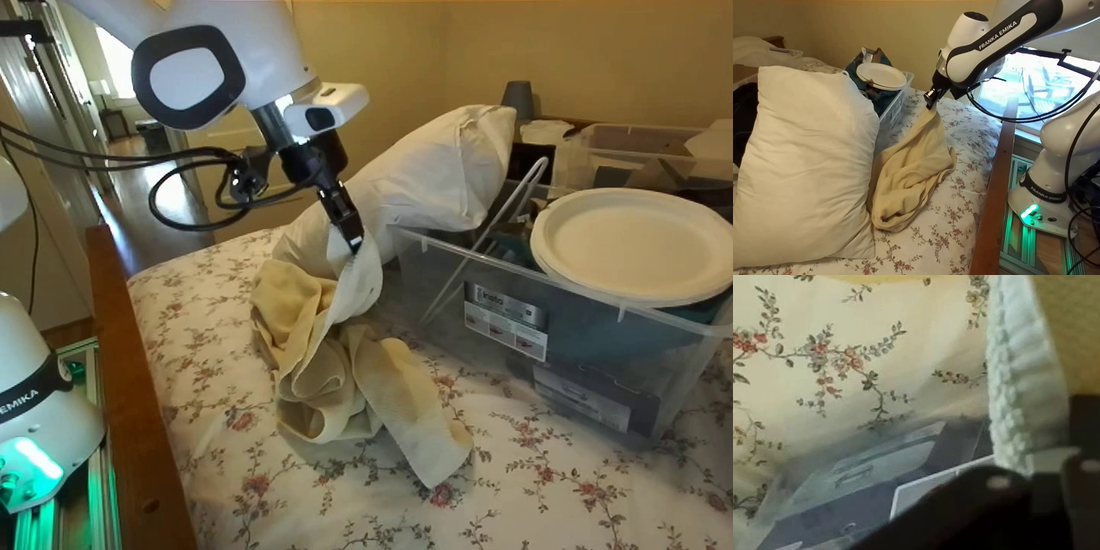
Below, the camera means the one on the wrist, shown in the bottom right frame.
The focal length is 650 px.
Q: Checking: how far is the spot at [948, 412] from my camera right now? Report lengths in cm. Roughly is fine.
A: Looks like 57 cm.
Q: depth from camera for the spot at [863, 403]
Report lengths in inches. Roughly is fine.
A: The spot at [863, 403] sits about 23 in away.
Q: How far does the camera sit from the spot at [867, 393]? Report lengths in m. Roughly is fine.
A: 0.57 m or so.
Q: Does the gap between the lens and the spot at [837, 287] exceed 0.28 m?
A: Yes.
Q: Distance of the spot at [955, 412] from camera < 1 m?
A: Yes.
